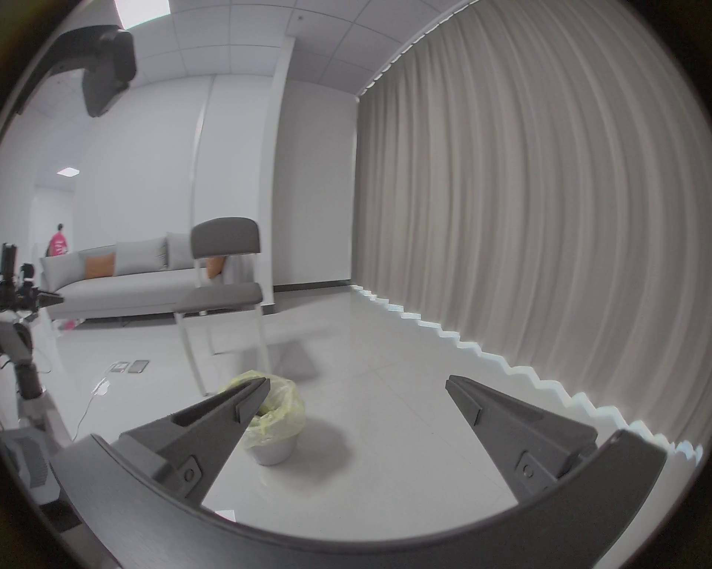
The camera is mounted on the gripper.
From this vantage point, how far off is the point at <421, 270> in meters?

1.60

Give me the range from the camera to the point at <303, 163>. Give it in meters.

2.13

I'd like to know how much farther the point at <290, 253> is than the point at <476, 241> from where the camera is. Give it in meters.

1.24

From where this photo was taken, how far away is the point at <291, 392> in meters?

0.50

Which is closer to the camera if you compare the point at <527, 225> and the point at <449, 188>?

point at <527, 225>

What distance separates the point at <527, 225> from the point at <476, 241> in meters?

0.33

